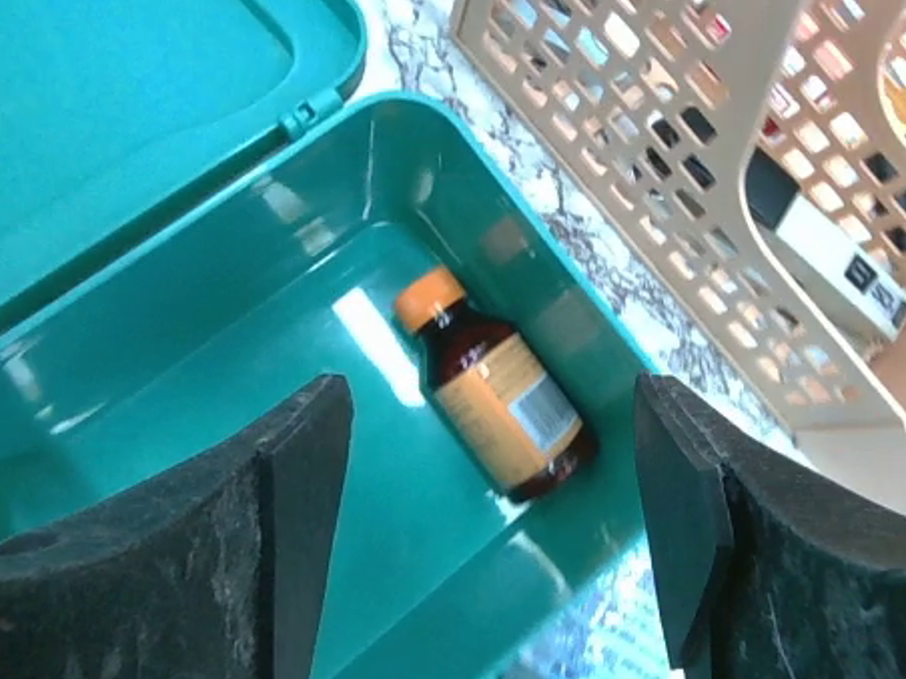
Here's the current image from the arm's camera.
the glossy amber bottle located at (512,413) span across = 4.1 centimeters.
deeper object, the orange cap located at (435,289) vs the lid located at (111,29) = The orange cap.
length of the glossy amber bottle located at (512,413) = 9.6 centimeters.
the glossy amber bottle located at (512,413) distance from lens = 30.5 centimeters.
